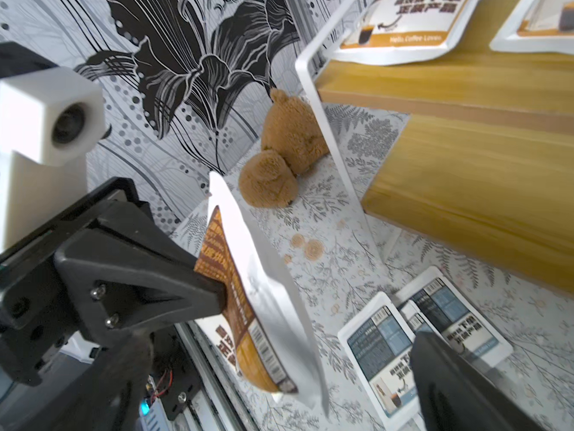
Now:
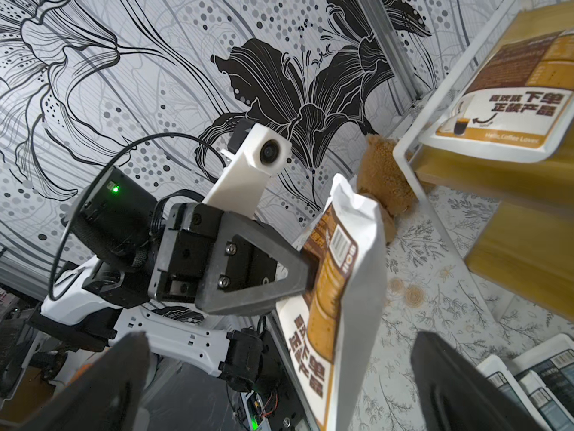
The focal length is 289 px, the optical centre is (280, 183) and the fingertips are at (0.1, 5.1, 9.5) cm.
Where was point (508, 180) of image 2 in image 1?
[408, 88]
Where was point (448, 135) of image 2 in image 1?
[353, 47]
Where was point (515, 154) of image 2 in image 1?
[418, 54]
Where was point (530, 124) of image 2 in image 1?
[433, 22]
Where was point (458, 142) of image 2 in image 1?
[363, 52]
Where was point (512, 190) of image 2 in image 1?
[413, 96]
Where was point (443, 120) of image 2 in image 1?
[347, 33]
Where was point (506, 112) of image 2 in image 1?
[411, 14]
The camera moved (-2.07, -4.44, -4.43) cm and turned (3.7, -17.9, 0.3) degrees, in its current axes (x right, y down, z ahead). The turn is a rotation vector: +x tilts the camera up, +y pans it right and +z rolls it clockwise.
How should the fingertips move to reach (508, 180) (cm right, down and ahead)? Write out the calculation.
In image 1: (408, 88)
Lens distortion: small
Without the rotation = (408, 88) rotated by (-3.7, 17.9, -0.3) degrees = (533, 89)
Disparity in y = 89 − 180 = -91 px
Pixels from centre = 89 − 183 = -94 px
Depth = (focal length × move down − pixels from centre × move ahead) ÷ disparity = (289 × (-4.44) − (-94) × (-4.43)) ÷ (-91) = (-1283.16 − 416.42) ÷ (-91) = -1699.58 ÷ (-91) = 18.7 cm
Right of the camera = (x − centre x) × depth ÷ focal length = (508 − 280) × 18.7 ÷ 289 = 14.8 cm
Down from the camera = (y − centre y) × depth ÷ focal length = (180 − 183) × 18.7 ÷ 289 = -0.2 cm
From the fingertips = (right, down, depth) − fingertips = (14.8, -0.2, 18.7) − (0.1, 5.1, 9.5) = (14.7, -5.3, 9.2) cm
If I closed now, would that point be between the fingertips? no
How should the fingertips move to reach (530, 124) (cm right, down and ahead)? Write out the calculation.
In image 1: (433, 22)
Lens distortion: small
Without the rotation = (433, 22) rotated by (-3.7, 17.9, -0.3) degrees = (566, 7)
Disparity in y = 7 − 124 = -117 px
Pixels from centre = 7 − 183 = -176 px
Depth = (focal length × move down − pixels from centre × move ahead) ÷ disparity = (289 × (-4.44) − (-176) × (-4.43)) ÷ (-117) = (-1283.16 − 779.68) ÷ (-117) = -2062.84 ÷ (-117) = 17.6 cm
Right of the camera ≈ 15.3 cm
Down from the camera ≈ -3.3 cm
From the fingertips = (right, down, depth) − fingertips = (15.3, -3.3, 17.6) − (0.1, 5.1, 9.5) = (15.2, -8.4, 8.1) cm
If I closed now, would that point be between the fingertips? no
